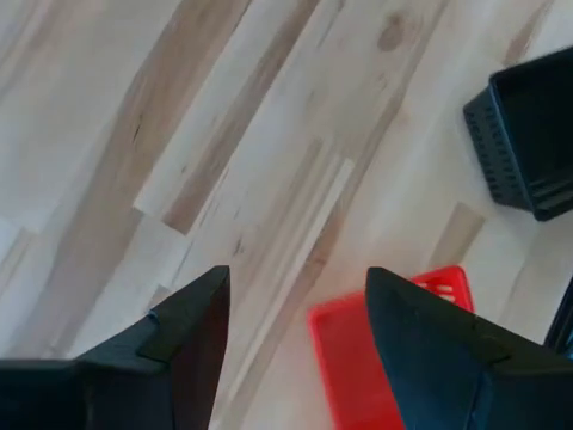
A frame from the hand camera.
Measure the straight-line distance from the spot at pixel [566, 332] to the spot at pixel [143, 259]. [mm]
377 mm.
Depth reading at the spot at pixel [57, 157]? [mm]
263 mm.
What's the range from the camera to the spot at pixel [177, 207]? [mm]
282 mm.
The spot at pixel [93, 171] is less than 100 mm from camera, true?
No.
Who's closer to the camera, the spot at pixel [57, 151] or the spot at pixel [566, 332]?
The spot at pixel [57, 151].
